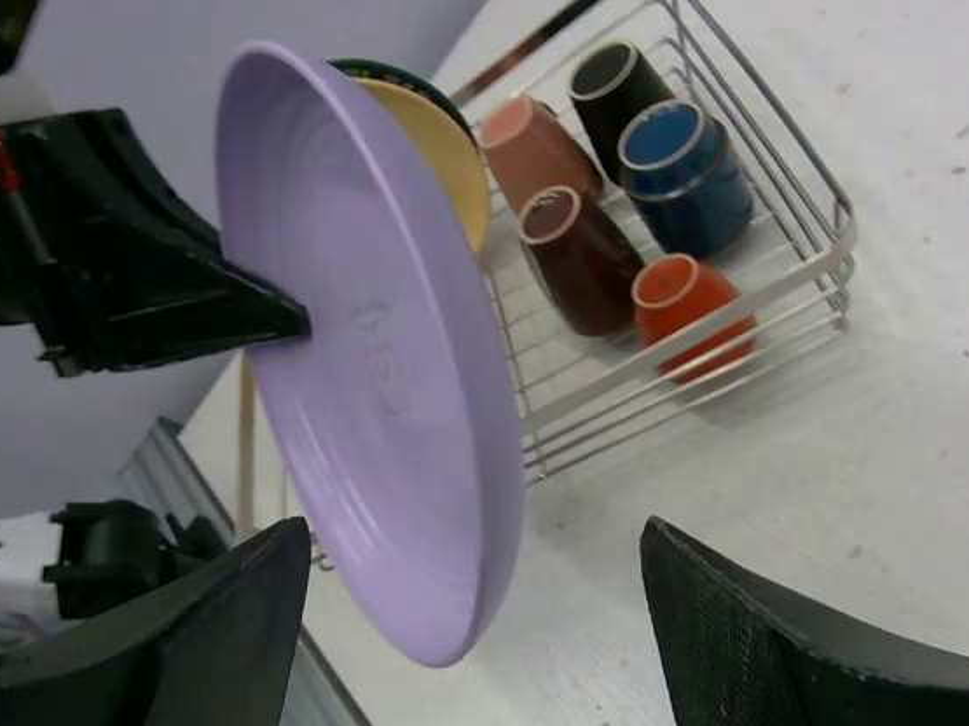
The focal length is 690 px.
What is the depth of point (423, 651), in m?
0.213
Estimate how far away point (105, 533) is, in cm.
50.2
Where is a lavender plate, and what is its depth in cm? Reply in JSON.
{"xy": [390, 409], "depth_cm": 24.0}
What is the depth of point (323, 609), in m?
0.535
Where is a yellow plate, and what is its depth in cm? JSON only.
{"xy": [440, 140], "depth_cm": 49.5}
